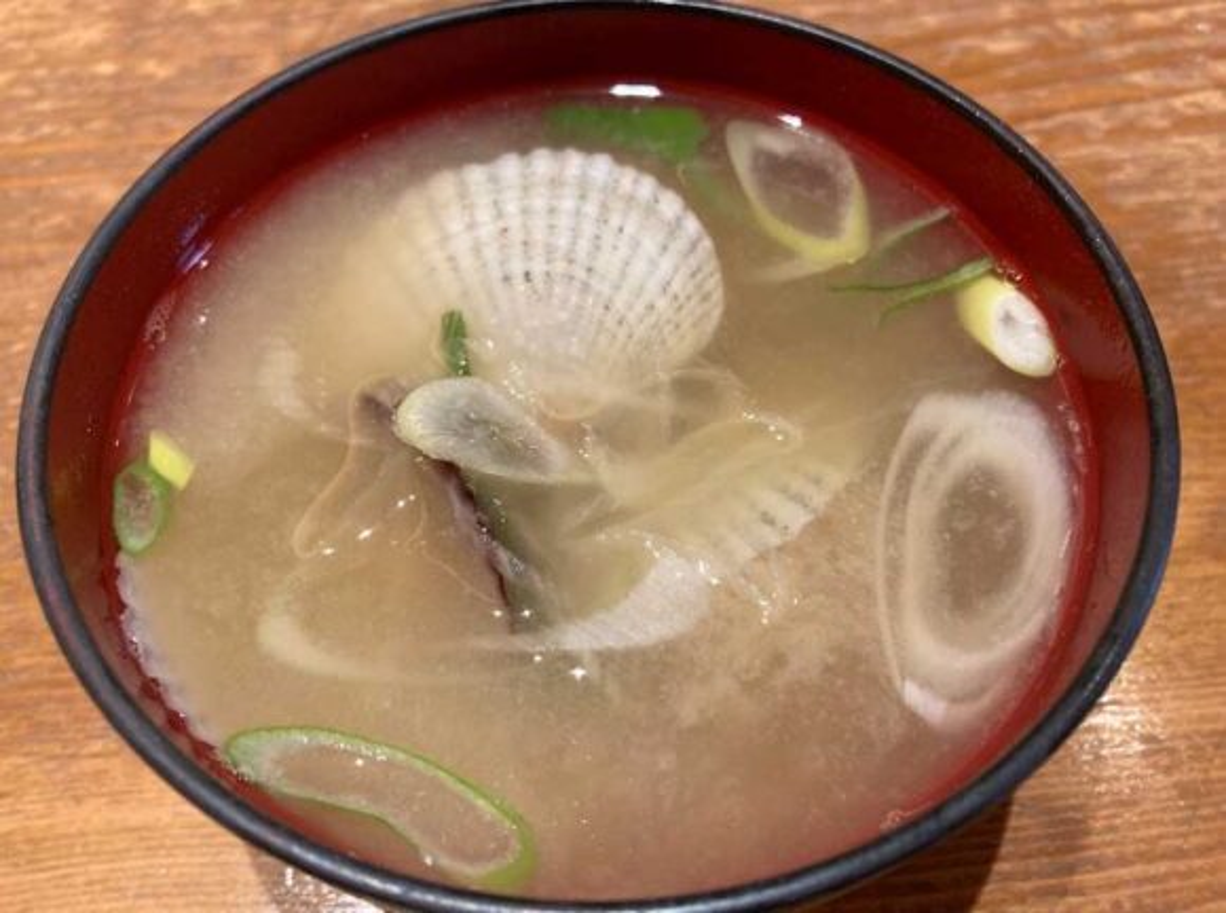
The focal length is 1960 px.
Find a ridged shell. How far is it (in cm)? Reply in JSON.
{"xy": [565, 269], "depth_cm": 20.4}
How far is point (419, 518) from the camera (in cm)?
19.1
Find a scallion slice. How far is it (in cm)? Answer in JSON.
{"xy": [394, 799], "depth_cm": 17.5}
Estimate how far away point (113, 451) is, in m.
0.196
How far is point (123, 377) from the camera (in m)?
0.199
